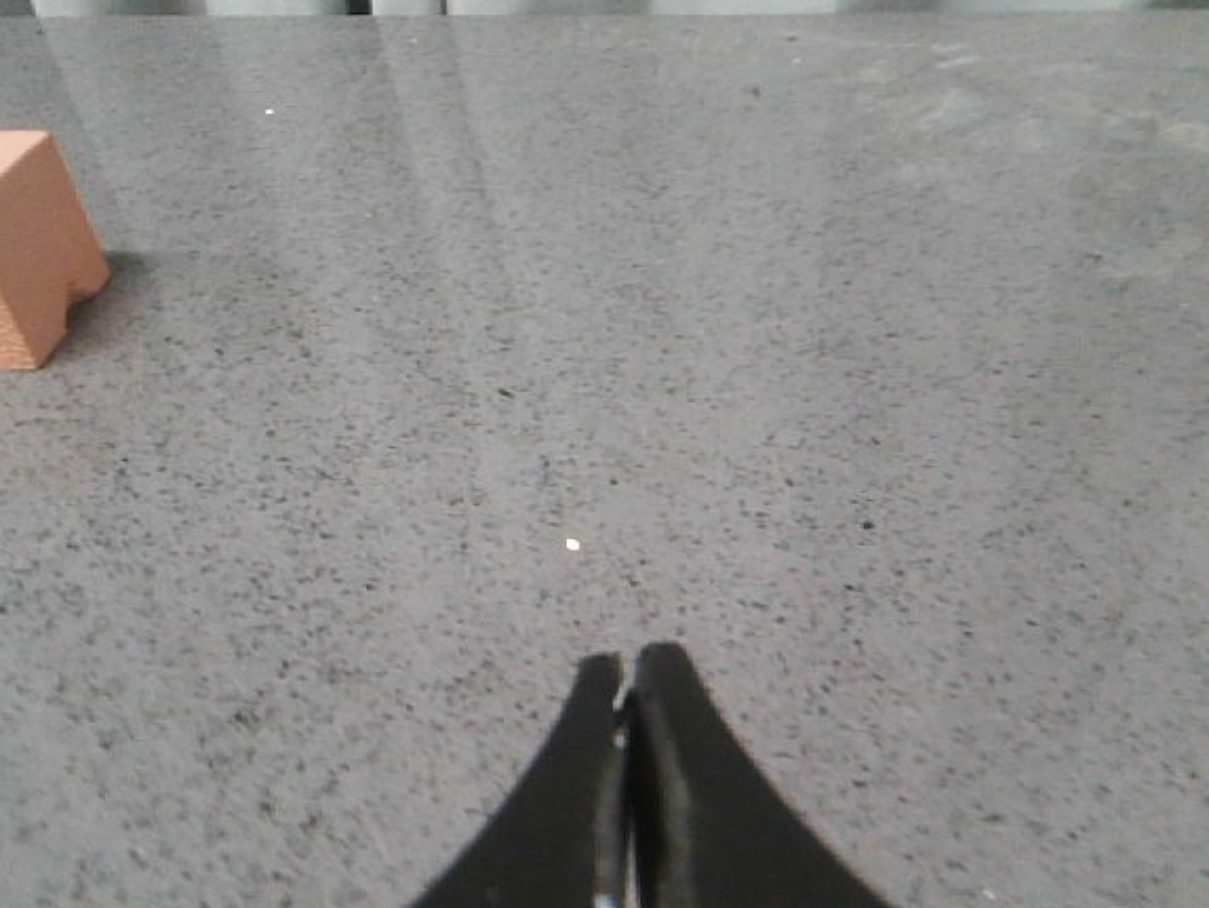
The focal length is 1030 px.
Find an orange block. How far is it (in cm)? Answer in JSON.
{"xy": [34, 260], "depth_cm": 35.7}
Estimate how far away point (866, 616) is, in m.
0.269
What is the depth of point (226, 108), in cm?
52.6
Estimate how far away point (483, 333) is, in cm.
37.1
